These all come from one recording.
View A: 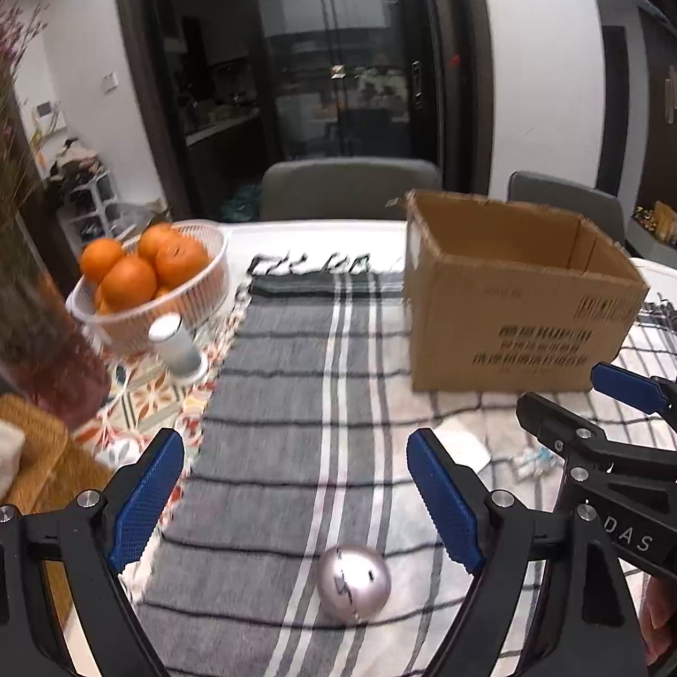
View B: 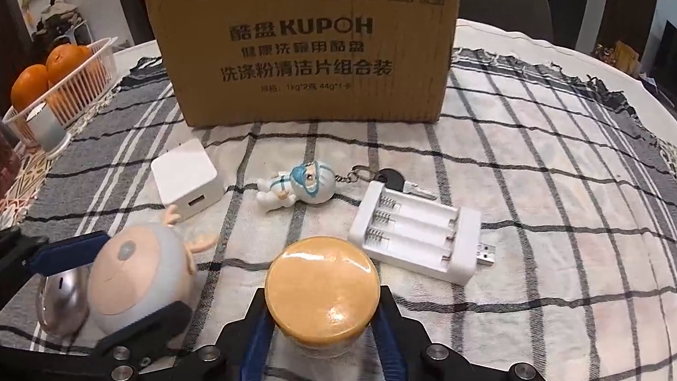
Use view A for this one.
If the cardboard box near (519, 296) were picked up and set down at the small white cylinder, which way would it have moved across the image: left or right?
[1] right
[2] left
2
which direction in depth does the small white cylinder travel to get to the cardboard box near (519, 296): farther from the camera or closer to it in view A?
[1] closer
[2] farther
1
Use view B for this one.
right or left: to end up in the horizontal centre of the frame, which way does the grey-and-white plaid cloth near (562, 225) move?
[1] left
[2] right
1
